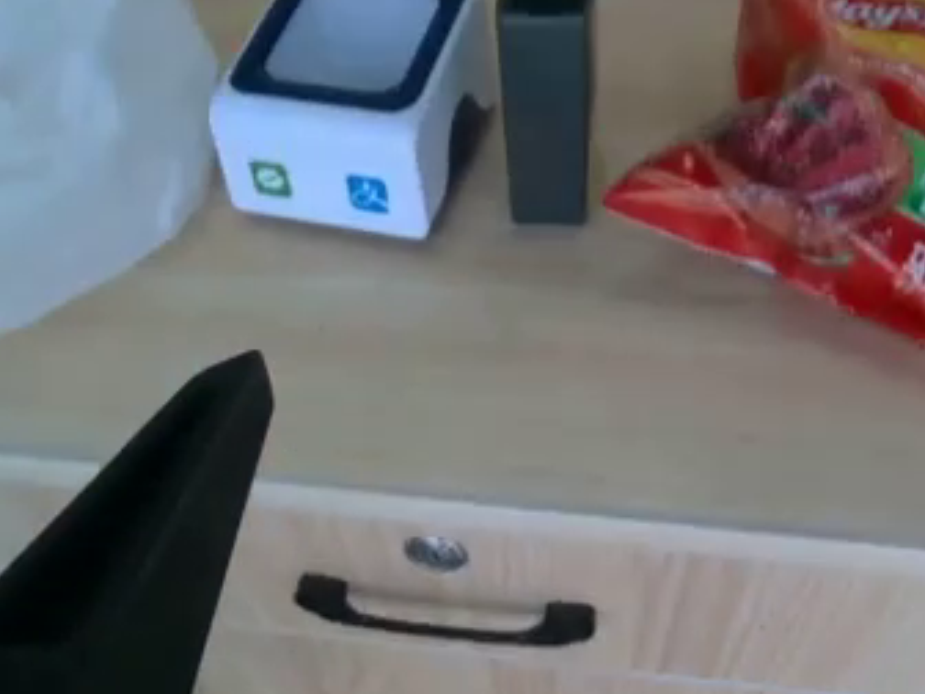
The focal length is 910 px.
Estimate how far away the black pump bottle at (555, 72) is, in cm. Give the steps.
Actual size ≈ 3.6 cm
Opposite edges: (499, 72), (593, 72)
Size in pixels = 593 − 499 = 94 px
Depth = focal length × actual size ÷ size in pixels = 910 × 3.6 ÷ 94 = 34.9 cm
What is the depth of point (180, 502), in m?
0.096
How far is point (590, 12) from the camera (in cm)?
34.1
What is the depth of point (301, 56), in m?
0.390
